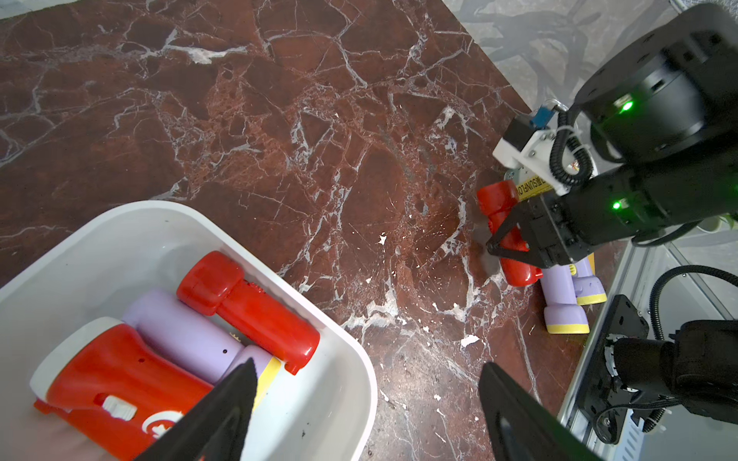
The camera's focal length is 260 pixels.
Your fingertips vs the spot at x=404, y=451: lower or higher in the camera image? Higher.
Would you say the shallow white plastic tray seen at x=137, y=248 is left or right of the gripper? Left.
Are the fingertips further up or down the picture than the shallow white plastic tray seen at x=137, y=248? Down.
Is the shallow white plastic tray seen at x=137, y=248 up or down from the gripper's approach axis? Down.
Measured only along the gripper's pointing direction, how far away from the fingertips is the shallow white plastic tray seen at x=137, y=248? ~4.8 inches.
